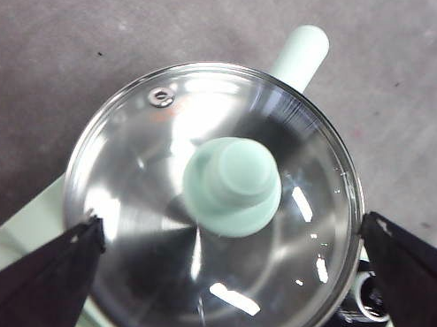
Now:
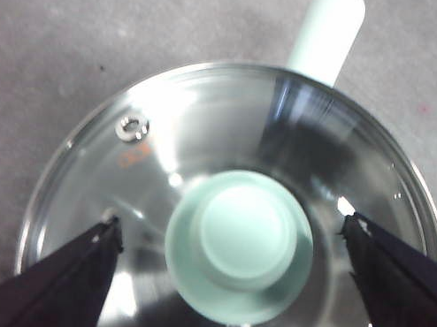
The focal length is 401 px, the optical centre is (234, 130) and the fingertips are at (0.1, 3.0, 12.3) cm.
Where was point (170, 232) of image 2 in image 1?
[187, 168]
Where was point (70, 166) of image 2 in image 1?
[111, 114]
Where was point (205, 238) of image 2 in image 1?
[222, 166]
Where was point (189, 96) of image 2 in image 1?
[204, 84]
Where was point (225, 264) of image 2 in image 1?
[232, 183]
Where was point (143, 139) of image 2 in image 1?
[167, 107]
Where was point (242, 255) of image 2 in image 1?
[244, 180]
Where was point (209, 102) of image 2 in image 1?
[217, 91]
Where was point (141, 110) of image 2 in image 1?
[170, 86]
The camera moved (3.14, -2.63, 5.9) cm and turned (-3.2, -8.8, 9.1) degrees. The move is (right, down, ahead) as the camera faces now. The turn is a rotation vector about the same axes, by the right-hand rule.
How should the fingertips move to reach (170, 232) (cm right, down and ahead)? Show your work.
In image 1: (187, 168)
Lens distortion: small
Corrected for the turn = (187, 168) rotated by (3.2, 8.8, -9.1) degrees = (253, 147)
Shift in y = 147 - 232 = -85 px
Pixels from centre = 147 - 130 = 17 px
Depth = (focal length * move down - pixels from centre * move ahead) / shift = (401 * (-2.63) - 17 * 5.9) / (-85) = (-1054.63 - 100.3) / (-85) = -1154.93 / (-85) = 13.6 cm
Right of the camera = (x - centre x) * depth / focal length = (170 - 234) * 13.6 / 401 = -2.2 cm
Down from the camera = (y - centre y) * depth / focal length = (232 - 130) * 13.6 / 401 = 3.5 cm
Offset = (right, down, depth) - fingertips = (-2.2, 3.5, 13.6) - (0.1, 3.0, 12.3) = (-2.3, 0.5, 1.3) cm
Is that point where the fingertips would close? maybe
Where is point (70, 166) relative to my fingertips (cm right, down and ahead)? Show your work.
In image 1: (111, 114)
Lens distortion: small
Corrected for the turn = (111, 114) rotated by (3.2, 8.8, -9.1) degrees = (173, 107)
Shift in x = 173 - 70 = 103 px
Pixels from centre = 173 - 234 = -61 px
Depth = (focal length * move right - pixels from centre * move ahead) / shift = (401 * 3.14 - (-61) * 5.9) / 103 = (1259.14 - (-359.9)) / 103 = 1619.04 / 103 = 15.7 cm
Right of the camera = (x - centre x) * depth / focal length = (70 - 234) * 15.7 / 401 = -6.4 cm
Down from the camera = (y - centre y) * depth / focal length = (166 - 130) * 15.7 / 401 = 1.4 cm
Offset = (right, down, depth) - fingertips = (-6.4, 1.4, 15.7) - (0.1, 3.0, 12.3) = (-6.5, -1.6, 3.4) cm
Is that point where the fingertips would close? no
